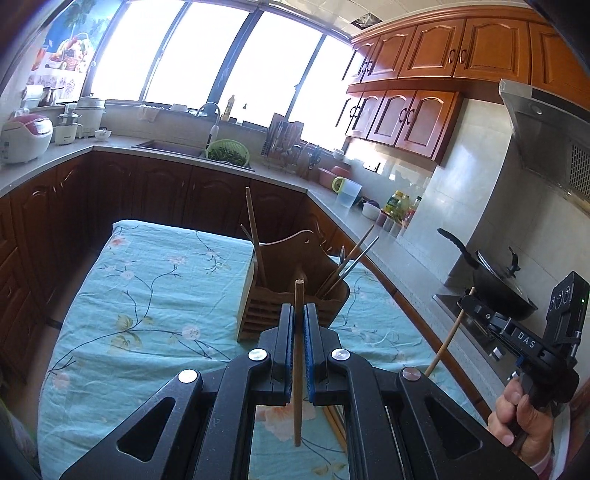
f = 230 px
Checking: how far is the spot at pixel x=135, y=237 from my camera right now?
The camera sees the spot at pixel x=135, y=237 at a depth of 0.434m.
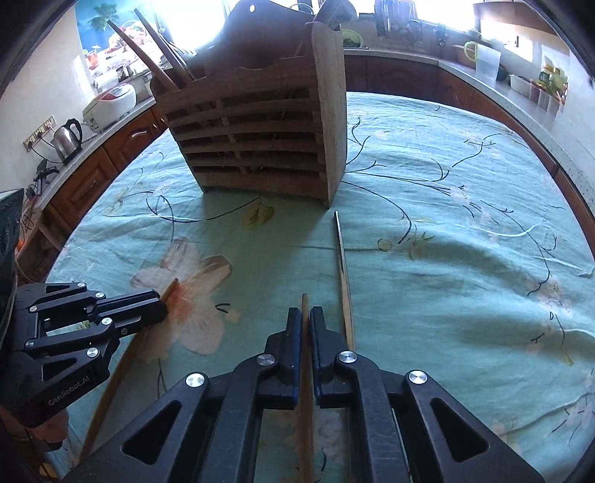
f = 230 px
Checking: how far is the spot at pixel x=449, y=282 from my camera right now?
The camera sees the spot at pixel x=449, y=282 at a depth of 0.125m.
